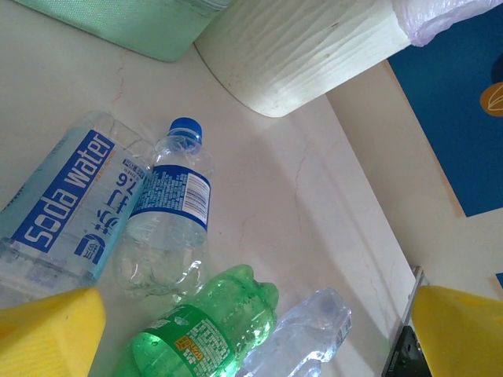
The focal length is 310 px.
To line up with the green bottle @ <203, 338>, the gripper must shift left.
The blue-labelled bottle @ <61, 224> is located 11.3 cm from the end effector's fingertips.
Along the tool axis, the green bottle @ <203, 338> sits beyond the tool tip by 5.5 cm.
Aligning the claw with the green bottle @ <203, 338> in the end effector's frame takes 3.1 cm left and 8.6 cm down.
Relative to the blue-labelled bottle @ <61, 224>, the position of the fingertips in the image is lower.
